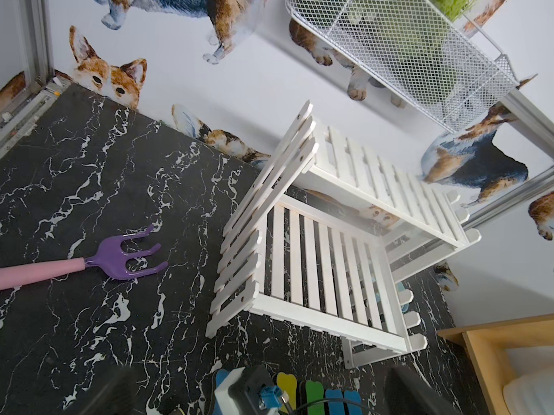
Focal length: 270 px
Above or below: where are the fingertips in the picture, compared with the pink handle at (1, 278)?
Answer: below
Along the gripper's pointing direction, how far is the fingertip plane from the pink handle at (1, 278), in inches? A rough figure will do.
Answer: about 8 in
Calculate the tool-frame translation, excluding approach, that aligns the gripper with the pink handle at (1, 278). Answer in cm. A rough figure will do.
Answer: left: 32 cm, down: 11 cm
